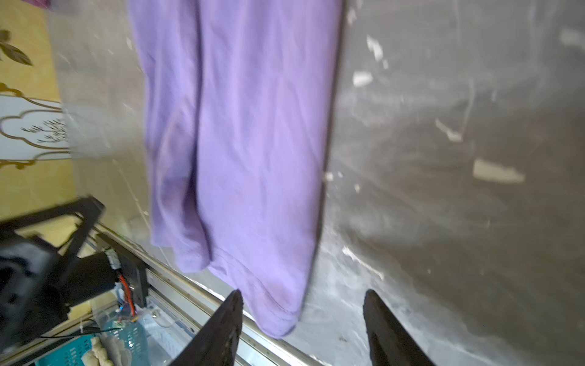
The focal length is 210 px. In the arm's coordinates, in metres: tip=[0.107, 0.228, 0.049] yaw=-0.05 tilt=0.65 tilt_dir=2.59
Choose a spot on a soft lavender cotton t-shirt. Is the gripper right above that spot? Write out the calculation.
Soft lavender cotton t-shirt: at (238, 61)
Spot straight below the gripper: (335, 257)
Error right in the image ≈ -0.067 m
Error up in the image ≈ 0.118 m
Image right, in the arm's axes = (cos(yaw), sin(yaw)) = (cos(-0.05), sin(-0.05)) = (0.999, -0.050)
Image up, in the arm's axes = (-sin(yaw), cos(yaw)) = (0.050, 0.999)
Move = error right × image right + error up × image up = -0.067 × (0.999, -0.050) + 0.118 × (0.050, 0.999) = (-0.061, 0.121) m
Goal = tip + move = (0.107, 0.228) + (-0.061, 0.121) = (0.046, 0.349) m
Length of the move = √((-0.061)² + 0.121²) = 0.136 m
Lined up (within 0.02 m)? 0.136 ≥ 0.02, so no
